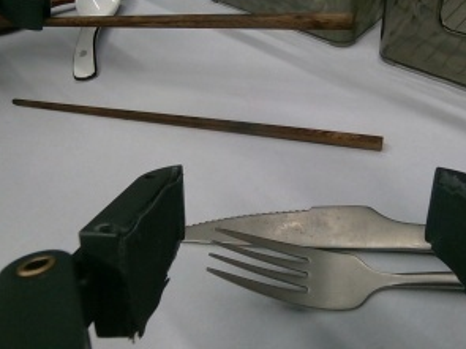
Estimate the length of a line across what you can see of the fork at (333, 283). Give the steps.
Physical size ≈ 2.2 cm
Endpoints: (329, 309), (339, 253)
Size in pixels = √((339 − 329)² + (309 − 253)²) = 57 px
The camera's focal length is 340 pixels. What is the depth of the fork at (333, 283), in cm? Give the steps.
Depth = focal length × physical size ÷ size in pixels = 340 × 2.2 ÷ 57 = 13.1 cm
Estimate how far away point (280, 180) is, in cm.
16.8
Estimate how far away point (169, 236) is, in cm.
8.0
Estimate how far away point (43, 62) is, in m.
0.28
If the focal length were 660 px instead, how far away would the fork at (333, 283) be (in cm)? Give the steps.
Depth = focal length × physical size ÷ size in pixels = 660 × 2.2 ÷ 57 = 25.5 cm
